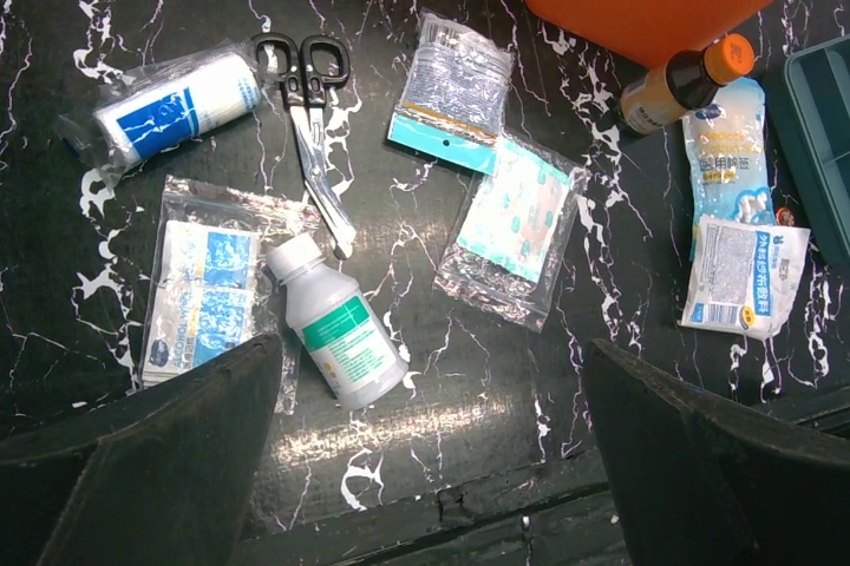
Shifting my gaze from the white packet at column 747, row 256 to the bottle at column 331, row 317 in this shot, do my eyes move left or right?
left

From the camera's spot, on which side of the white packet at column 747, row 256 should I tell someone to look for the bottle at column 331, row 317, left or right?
left

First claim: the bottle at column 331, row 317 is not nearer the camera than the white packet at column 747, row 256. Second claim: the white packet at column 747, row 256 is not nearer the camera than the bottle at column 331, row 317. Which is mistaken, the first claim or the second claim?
the first claim

